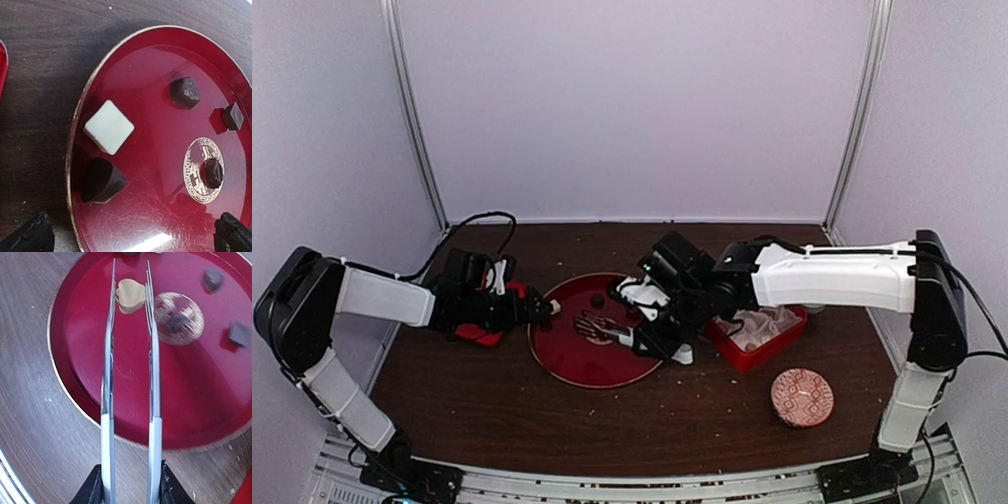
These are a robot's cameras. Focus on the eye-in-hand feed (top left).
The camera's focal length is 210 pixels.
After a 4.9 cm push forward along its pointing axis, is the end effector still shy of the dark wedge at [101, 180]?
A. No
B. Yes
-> A. No
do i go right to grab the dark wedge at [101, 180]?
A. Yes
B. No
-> B. No
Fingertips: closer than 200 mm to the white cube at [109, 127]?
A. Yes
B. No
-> A. Yes
